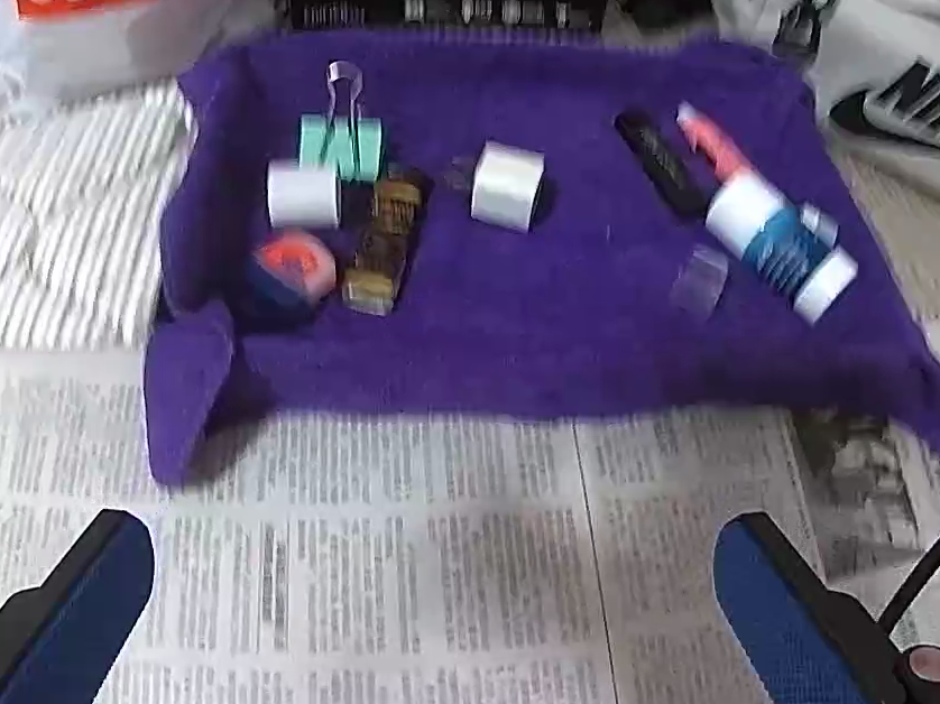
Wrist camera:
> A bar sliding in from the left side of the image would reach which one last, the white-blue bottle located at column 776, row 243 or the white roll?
the white-blue bottle
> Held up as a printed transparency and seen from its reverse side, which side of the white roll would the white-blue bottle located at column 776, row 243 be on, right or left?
left
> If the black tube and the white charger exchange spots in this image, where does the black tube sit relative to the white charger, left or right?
left
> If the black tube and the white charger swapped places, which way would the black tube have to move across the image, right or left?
left
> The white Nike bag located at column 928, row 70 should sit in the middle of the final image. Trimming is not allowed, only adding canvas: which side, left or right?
right
